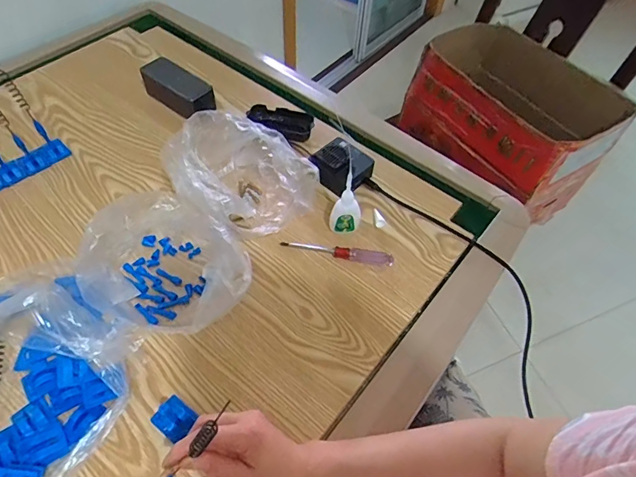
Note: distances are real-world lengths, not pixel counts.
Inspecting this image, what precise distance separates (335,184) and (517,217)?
0.283 meters

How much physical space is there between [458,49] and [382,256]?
2.526ft

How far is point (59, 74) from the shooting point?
2.596 feet

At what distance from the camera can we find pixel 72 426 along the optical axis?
1.452ft

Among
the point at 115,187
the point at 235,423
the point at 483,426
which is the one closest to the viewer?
the point at 235,423

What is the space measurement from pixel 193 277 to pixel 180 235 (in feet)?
0.208

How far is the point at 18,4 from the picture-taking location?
866 mm

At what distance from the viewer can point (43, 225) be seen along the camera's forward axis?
596mm

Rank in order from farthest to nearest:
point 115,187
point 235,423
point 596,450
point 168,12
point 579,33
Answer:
point 168,12 → point 579,33 → point 115,187 → point 235,423 → point 596,450

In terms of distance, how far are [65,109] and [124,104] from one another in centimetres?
9.9

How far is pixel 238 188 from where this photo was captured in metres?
0.647

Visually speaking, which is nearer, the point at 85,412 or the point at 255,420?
the point at 255,420

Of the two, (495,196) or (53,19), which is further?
(53,19)

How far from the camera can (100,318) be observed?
0.491m

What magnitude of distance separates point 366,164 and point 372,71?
170.9cm

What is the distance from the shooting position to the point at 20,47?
894mm

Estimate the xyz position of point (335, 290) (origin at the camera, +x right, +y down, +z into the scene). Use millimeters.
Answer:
(23, 67, 557)

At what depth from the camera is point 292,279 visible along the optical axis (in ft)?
1.848

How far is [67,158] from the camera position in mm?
671

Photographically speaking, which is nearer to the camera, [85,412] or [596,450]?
[596,450]

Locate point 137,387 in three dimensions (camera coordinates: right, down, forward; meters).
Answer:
(-0.199, 0.165, 0.475)

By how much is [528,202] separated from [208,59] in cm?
74.6

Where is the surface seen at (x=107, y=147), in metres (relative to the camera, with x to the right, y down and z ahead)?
(-0.336, -0.145, 0.686)
